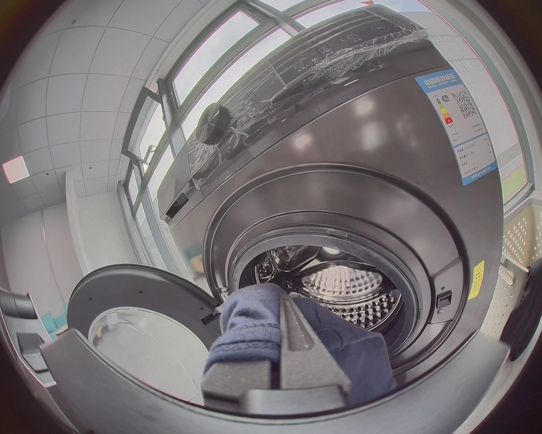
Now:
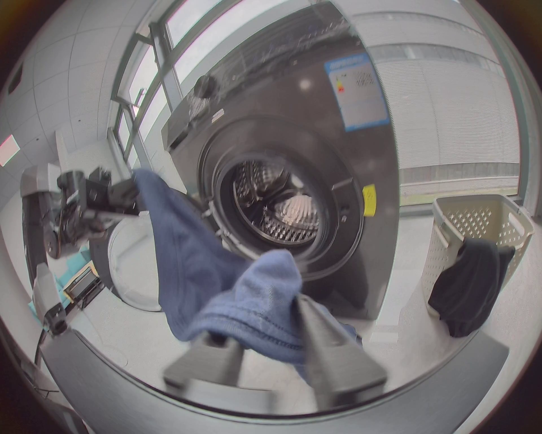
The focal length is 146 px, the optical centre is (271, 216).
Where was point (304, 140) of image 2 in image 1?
[401, 206]
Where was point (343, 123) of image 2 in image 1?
[459, 172]
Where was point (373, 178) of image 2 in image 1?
[484, 247]
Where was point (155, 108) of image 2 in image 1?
[163, 166]
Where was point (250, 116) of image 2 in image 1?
[297, 168]
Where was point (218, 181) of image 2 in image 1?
[236, 270]
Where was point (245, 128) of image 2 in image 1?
[285, 190]
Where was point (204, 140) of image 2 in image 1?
[212, 208]
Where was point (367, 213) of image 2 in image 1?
[470, 297]
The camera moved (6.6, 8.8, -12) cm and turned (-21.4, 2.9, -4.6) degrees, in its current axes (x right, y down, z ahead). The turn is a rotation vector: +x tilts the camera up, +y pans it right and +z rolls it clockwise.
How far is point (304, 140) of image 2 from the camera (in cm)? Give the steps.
Same point in image 1: (401, 206)
Lens distortion: too large to triangulate
Depth ≈ 22.8 cm
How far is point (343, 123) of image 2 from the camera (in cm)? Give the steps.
Same point in image 1: (459, 172)
Lens distortion: too large to triangulate
Depth ≈ 18.3 cm
